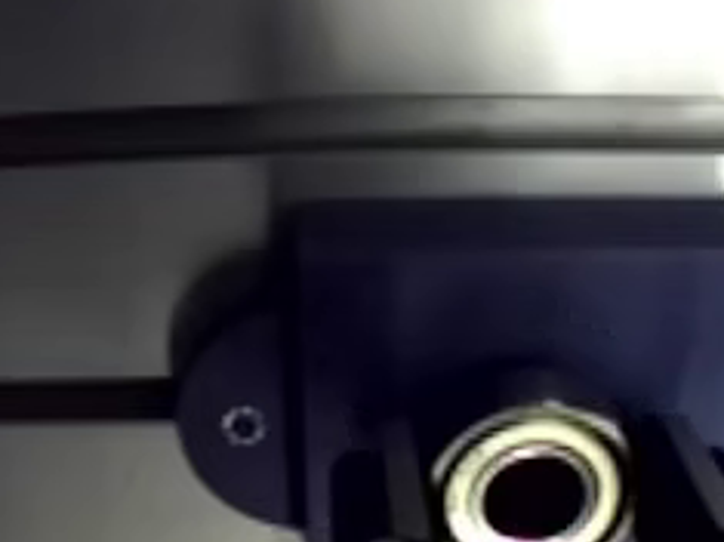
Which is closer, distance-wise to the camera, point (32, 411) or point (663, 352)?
point (663, 352)

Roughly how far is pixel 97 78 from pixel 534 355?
83 millimetres

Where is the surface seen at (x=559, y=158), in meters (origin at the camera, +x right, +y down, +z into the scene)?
(0.033, -0.019, 0.196)

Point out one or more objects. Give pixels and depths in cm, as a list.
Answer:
- bearing (537, 497): 18.1 cm
- dark blue housing (522, 287): 17.7 cm

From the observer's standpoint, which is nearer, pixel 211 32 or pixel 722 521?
pixel 722 521

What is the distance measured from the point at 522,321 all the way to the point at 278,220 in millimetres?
46

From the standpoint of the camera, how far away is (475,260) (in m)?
0.175

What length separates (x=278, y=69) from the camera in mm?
188

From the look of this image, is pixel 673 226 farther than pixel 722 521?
Yes

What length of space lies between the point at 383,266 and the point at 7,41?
0.235 ft

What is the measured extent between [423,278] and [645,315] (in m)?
0.035

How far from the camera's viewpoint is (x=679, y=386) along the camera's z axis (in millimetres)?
184

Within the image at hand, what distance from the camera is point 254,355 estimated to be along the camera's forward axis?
19.8 cm

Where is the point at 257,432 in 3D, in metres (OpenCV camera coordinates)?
(-0.018, 0.028, 0.203)

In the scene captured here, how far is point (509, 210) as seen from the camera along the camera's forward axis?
0.626 feet

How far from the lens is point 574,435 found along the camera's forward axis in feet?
0.572

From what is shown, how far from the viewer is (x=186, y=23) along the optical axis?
0.185m

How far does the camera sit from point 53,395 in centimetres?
21.7
